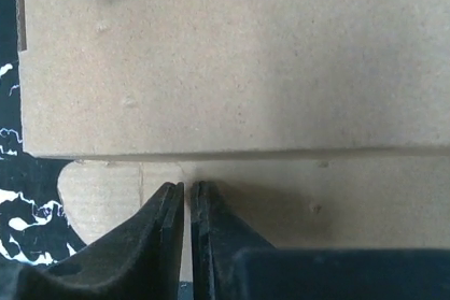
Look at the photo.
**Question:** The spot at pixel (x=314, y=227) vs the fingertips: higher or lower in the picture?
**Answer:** lower

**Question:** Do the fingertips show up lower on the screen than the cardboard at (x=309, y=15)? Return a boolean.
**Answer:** true

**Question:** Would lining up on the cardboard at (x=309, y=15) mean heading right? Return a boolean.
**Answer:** true

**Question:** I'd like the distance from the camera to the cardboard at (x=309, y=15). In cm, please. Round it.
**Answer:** 9 cm

